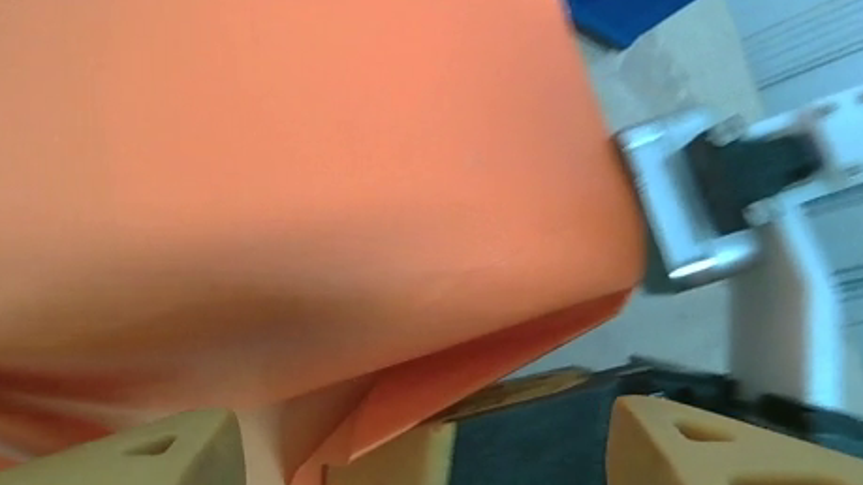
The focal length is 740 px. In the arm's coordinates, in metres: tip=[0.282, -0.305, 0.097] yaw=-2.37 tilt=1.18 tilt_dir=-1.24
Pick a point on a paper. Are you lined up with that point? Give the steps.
Paper: at (196, 59)
Going straight down, the gripper lands at: (366, 443)
Gap right in the image ~ -0.035 m
Gap up in the image ~ 0.045 m
Image right, in the arm's axes = (cos(yaw), sin(yaw)) = (cos(-2.37), sin(-2.37)) = (-0.717, -0.697)
Image up, in the arm's axes = (-sin(yaw), cos(yaw)) = (0.697, -0.717)
Move = gap right * image right + gap up * image up = -0.035 * (-0.717, -0.697) + 0.045 * (0.697, -0.717) = (0.056, -0.008) m
Goal = tip + move = (0.282, -0.305) + (0.056, -0.008) = (0.338, -0.313) m
Length of the move = sqrt(0.056**2 + (-0.008)**2) = 0.057 m
Lined up (within 0.02 m)? 0.057 >= 0.02, so no
